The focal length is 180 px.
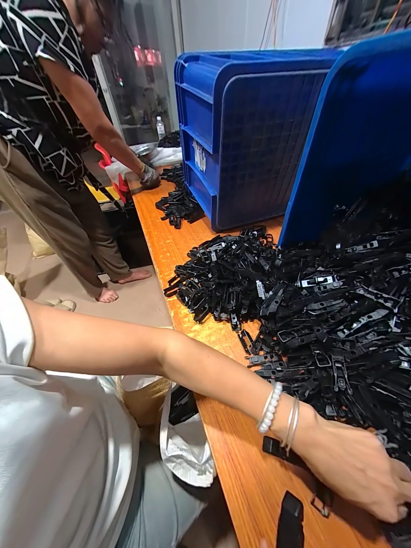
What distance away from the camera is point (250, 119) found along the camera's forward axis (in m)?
0.426

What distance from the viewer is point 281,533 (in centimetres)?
18.7

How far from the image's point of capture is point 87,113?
0.627 meters

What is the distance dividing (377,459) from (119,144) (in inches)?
40.83

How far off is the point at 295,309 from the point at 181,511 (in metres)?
0.406

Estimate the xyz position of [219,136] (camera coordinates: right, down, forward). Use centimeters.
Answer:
(3.3, -33.1, 44.3)

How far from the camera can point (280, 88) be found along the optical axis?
1.330 feet

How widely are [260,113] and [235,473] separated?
0.671m

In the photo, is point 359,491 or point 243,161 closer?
point 359,491

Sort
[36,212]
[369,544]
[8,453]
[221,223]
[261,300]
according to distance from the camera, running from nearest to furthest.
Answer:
1. [8,453]
2. [369,544]
3. [261,300]
4. [221,223]
5. [36,212]

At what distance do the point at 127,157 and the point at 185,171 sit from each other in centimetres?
27.4

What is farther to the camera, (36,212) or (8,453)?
(36,212)

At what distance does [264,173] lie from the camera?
54.5cm

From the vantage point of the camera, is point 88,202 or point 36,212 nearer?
point 36,212

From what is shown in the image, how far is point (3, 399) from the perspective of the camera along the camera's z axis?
142 mm

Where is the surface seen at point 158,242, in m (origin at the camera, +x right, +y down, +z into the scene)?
(-0.168, -0.112, 0.653)

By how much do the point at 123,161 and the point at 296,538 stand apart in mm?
1071

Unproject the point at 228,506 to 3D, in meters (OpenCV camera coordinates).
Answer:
(0.030, 0.297, 0.234)

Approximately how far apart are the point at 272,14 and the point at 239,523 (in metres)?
1.733

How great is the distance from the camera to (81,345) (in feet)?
0.625

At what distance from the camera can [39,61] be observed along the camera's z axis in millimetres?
520

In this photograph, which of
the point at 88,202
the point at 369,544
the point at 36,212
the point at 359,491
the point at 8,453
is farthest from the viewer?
the point at 88,202

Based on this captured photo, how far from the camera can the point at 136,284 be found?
4.439 ft
